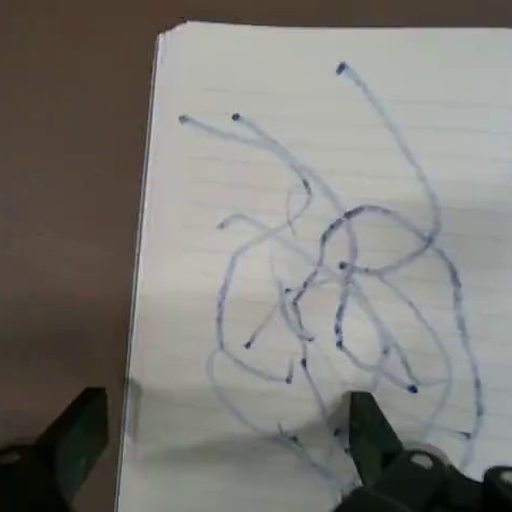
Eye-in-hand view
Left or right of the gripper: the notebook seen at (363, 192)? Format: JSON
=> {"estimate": "right"}
